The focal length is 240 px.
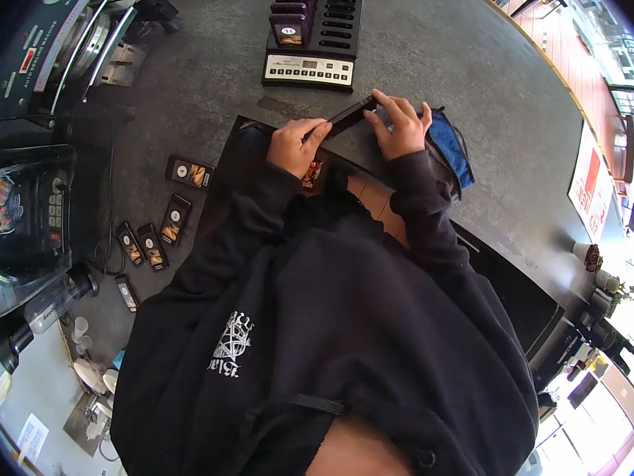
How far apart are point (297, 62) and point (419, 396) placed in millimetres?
445

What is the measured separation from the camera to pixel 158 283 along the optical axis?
44.1cm

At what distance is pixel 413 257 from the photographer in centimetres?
33.1

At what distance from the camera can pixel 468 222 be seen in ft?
1.38

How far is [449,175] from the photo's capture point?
1.209ft

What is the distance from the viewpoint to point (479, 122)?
0.35 meters

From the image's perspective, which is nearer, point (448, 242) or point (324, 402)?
point (324, 402)

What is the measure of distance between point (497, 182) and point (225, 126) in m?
0.53

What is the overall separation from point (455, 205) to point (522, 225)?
21.8cm

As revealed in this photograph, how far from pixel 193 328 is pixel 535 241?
28.17 inches

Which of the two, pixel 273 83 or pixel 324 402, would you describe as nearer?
pixel 324 402

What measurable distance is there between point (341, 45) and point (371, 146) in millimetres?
184

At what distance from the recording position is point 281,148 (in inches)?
12.15

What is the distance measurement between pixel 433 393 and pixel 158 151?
20.59 inches

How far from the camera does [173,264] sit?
43.0cm

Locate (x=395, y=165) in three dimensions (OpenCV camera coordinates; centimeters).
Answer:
(11.1, -10.3, 32.4)

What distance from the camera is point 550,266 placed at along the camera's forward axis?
45.3 centimetres

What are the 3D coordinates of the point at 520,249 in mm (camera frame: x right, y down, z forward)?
(489, 21, 433)

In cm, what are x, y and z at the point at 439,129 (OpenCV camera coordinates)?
(21.4, -19.4, 35.9)

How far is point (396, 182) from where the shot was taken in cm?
33.6
